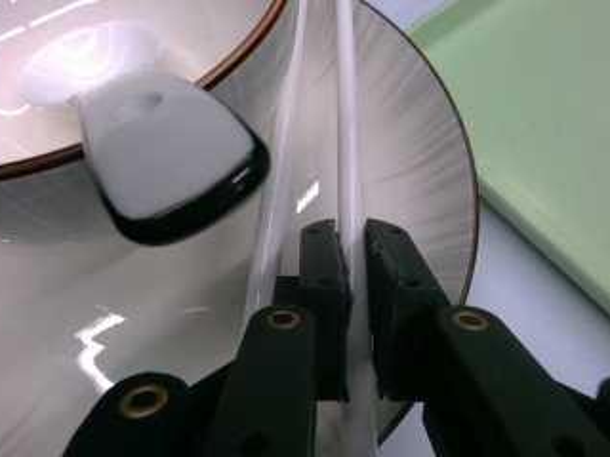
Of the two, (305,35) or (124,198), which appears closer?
(124,198)

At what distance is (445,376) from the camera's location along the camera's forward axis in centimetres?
6.4

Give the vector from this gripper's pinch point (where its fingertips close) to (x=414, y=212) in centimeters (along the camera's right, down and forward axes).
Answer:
(2.1, -1.2, 1.1)

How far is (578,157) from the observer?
150 millimetres

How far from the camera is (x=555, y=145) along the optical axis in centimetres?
15.2

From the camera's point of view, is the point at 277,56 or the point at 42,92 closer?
the point at 277,56

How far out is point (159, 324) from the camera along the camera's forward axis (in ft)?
0.403

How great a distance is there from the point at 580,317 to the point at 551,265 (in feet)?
0.059

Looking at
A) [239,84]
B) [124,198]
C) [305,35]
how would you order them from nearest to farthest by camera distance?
1. [124,198]
2. [239,84]
3. [305,35]

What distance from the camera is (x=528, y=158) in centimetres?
14.9

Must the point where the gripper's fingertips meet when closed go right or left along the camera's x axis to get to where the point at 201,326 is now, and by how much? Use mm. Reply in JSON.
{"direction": "left", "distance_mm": 43}

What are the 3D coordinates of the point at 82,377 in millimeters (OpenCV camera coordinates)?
(-61, 41, 115)

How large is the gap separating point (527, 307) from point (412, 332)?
7.8cm

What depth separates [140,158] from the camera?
0.149 ft

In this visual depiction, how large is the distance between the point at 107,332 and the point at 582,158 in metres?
0.172

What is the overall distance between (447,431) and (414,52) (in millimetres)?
110

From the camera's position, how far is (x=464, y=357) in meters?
0.059

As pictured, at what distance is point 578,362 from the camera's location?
124mm

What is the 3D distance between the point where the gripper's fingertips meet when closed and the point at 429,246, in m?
0.023

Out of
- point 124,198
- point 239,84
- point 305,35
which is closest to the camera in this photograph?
point 124,198

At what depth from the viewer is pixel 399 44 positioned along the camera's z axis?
0.435ft

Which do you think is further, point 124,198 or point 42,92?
point 42,92

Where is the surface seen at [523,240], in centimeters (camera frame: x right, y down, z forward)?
(7.4, 0.4, 13.9)

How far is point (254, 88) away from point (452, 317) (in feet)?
0.184

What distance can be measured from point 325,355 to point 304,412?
24mm

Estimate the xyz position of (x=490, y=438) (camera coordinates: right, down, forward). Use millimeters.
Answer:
(22, 25, 49)

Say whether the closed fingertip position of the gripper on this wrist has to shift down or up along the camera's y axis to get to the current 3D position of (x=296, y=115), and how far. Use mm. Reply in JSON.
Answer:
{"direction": "up", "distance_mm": 48}
